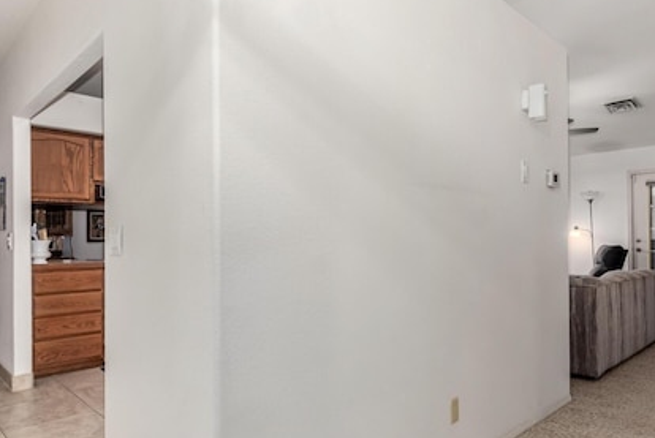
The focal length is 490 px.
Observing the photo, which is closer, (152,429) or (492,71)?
(152,429)

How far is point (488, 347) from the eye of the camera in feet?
8.26

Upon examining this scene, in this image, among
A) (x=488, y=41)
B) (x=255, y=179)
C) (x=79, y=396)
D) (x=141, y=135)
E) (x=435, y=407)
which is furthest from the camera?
(x=79, y=396)

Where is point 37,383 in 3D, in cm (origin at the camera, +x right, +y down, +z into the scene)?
(-227, 129, 364)

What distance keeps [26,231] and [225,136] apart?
2911 millimetres

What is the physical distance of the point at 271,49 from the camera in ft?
5.16

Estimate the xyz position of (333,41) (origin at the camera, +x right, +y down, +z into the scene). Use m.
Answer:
(0.02, -0.64, 1.79)

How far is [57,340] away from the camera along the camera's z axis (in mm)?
3793

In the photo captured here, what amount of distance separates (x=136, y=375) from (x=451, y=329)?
1.40 meters

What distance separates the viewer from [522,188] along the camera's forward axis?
9.48 ft

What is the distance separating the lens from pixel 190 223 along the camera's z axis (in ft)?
4.93

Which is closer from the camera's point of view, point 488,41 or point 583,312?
point 488,41

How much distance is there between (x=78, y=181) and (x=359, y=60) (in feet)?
12.0

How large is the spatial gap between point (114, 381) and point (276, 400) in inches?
33.1

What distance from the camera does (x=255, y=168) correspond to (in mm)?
1506

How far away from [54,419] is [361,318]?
7.64ft

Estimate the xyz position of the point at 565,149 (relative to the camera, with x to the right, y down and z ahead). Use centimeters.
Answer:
(159, -46, 336)

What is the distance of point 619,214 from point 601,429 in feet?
19.0

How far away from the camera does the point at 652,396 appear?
3.48 meters

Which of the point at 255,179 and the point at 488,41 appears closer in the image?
the point at 255,179

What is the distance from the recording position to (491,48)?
2.67 meters

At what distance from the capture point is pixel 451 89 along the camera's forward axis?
2.37 meters

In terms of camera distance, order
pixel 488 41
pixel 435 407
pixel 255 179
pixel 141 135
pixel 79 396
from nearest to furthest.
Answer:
pixel 255 179 < pixel 141 135 < pixel 435 407 < pixel 488 41 < pixel 79 396
